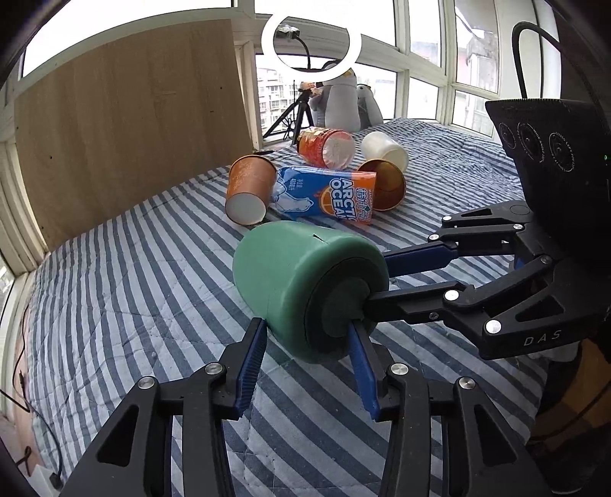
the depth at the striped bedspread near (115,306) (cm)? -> 19.0 centimetres
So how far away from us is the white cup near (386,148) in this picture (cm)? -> 36.8 centimetres
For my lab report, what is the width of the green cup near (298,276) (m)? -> 0.060 metres
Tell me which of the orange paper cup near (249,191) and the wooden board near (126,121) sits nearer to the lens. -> The orange paper cup
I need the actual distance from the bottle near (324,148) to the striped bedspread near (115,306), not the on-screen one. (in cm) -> 39.5 centimetres
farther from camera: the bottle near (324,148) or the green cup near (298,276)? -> The bottle
